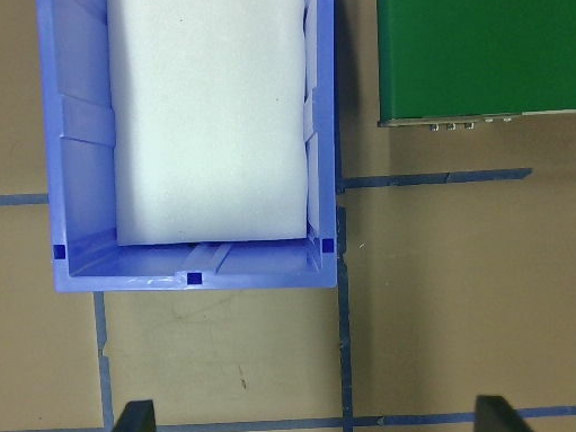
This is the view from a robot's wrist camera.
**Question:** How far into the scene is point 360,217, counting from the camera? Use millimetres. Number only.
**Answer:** 501

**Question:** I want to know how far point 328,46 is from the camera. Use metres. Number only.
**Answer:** 0.362

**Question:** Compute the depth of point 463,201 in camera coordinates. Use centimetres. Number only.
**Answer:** 49.9

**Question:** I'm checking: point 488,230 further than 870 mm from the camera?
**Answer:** no

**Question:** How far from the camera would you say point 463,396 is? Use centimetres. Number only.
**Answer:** 51.8

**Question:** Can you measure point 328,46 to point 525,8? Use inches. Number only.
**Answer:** 6.9

